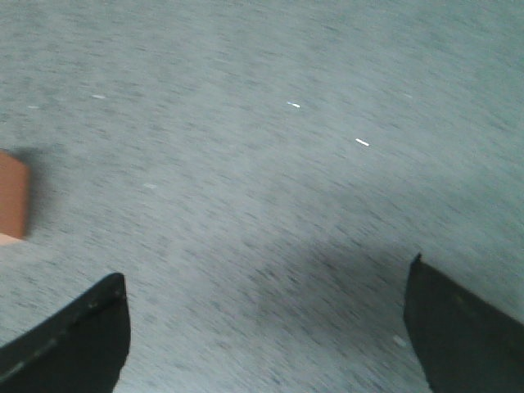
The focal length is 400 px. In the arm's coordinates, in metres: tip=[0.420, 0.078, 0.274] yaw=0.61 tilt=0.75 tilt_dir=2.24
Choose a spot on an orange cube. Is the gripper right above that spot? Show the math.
Orange cube: at (13, 171)
Where the gripper would land: (284, 329)
Gap right in the image ≈ -0.189 m
Gap up in the image ≈ 0.110 m
Image right, in the arm's axes = (cos(yaw), sin(yaw)) = (cos(0.61), sin(0.61)) = (0.820, 0.573)
Image up, in the arm's axes = (-sin(yaw), cos(yaw)) = (-0.573, 0.820)
Move = gap right * image right + gap up * image up = -0.189 * (0.820, 0.573) + 0.110 * (-0.573, 0.820) = (-0.218, -0.018) m
New position = tip + move = (0.420, 0.078) + (-0.218, -0.018) = (0.202, 0.060) m
Length of the move = sqrt((-0.218)^2 + (-0.018)^2) = 0.219 m
Lined up (within 0.02 m)? 0.219 >= 0.02, so no
